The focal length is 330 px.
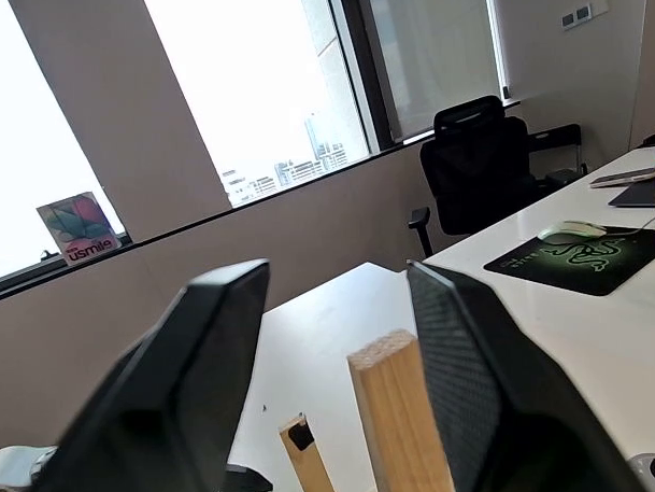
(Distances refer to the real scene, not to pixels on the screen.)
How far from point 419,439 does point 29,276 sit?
2.025 metres

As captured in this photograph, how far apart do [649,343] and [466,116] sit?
1531 mm

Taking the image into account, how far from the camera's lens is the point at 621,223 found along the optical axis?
723 mm

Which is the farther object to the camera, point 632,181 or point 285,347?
point 632,181

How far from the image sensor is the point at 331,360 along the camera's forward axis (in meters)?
0.581

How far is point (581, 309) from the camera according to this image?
505 millimetres

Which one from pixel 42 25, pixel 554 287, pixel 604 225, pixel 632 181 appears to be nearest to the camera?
pixel 554 287

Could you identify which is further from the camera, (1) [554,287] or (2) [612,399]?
(1) [554,287]

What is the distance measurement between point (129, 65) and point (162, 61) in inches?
5.63

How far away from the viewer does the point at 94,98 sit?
4.880 ft

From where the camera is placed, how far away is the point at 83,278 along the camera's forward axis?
1501mm

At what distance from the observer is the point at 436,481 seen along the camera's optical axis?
162 millimetres

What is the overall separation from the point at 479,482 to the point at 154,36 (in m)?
1.972

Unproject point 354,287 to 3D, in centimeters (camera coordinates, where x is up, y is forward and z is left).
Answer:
(-11.0, 84.3, -7.0)

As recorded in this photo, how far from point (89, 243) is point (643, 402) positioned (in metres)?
1.909

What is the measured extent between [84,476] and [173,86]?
188.4 centimetres

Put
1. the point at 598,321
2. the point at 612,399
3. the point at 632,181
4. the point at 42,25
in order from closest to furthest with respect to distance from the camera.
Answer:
1. the point at 612,399
2. the point at 598,321
3. the point at 632,181
4. the point at 42,25

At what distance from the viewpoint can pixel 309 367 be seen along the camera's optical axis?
58.2 centimetres

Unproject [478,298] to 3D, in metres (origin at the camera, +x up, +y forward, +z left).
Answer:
(-0.012, 0.071, -0.033)

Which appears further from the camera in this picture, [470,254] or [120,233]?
[120,233]

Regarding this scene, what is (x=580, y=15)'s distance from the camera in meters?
1.885

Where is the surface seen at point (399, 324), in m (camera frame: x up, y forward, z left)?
(-0.151, 0.620, -0.139)

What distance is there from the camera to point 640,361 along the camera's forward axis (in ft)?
1.251
